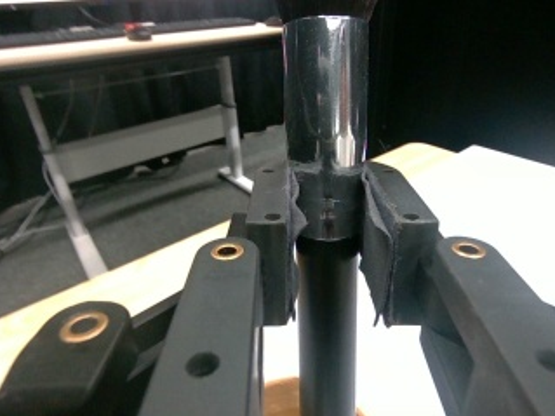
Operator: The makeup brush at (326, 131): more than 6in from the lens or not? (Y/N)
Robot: N
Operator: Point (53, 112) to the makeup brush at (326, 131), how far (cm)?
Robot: About 174.5cm
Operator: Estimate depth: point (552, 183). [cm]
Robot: About 43.5cm
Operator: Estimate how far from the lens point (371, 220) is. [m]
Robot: About 0.085m
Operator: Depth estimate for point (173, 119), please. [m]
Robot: About 1.678m
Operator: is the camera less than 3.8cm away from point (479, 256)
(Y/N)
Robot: N
